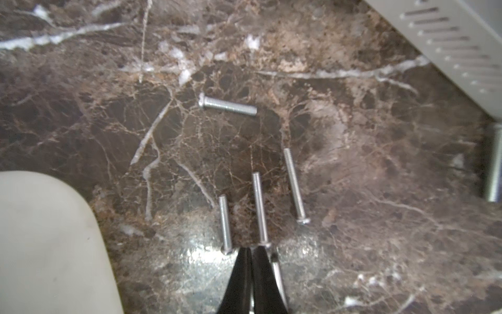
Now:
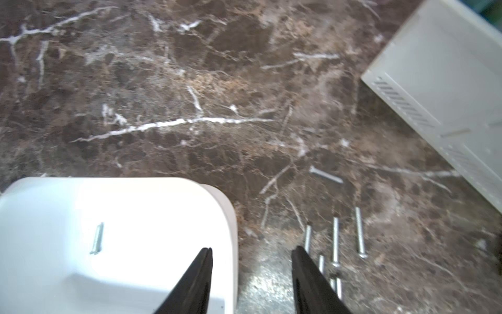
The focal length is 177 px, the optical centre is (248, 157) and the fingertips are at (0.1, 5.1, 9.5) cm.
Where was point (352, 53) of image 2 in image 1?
out of view
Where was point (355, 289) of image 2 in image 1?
[301, 269]
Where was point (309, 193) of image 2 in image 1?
[211, 144]
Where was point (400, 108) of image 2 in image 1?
out of view
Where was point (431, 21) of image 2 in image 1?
out of view
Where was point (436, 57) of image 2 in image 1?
out of view
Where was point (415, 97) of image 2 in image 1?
out of view
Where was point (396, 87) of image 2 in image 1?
out of view
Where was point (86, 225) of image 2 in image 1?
out of view
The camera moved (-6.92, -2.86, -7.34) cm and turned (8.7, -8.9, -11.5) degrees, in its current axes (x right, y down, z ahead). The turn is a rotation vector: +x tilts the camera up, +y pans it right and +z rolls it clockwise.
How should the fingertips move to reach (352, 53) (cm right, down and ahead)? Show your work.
Same point in image 1: out of view, so can't triangulate
Depth ≈ 18.5 cm
Right of the camera ≈ 10.9 cm
Down from the camera ≈ -10.2 cm
From the fingertips = (right, down, depth) - fingertips = (10.9, -10.2, 18.5) - (0.1, 5.1, 9.5) = (10.8, -15.3, 9.0) cm
Between the fingers? no
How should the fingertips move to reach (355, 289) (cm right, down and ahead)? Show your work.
Same point in image 1: (301, 269)
Lens distortion: small
Without the rotation = (301, 269) rotated by (-8.7, 8.9, 11.5) degrees = (310, 332)
Shift in x = 310 - 355 = -45 px
Pixels from centre = 310 - 248 = 62 px
Depth = (focal length · move right - pixels from centre · move ahead) / shift = (177 · (-6.92) - 62 · (-7.34)) / (-45) = (-1224.84 - (-455.08)) / (-45) = -769.76 / (-45) = 17.1 cm
Right of the camera ≈ 10.4 cm
Down from the camera ≈ 12.0 cm
From the fingertips = (right, down, depth) - fingertips = (10.4, 12.0, 17.1) - (0.1, 5.1, 9.5) = (10.3, 6.9, 7.6) cm
Between the fingers? no
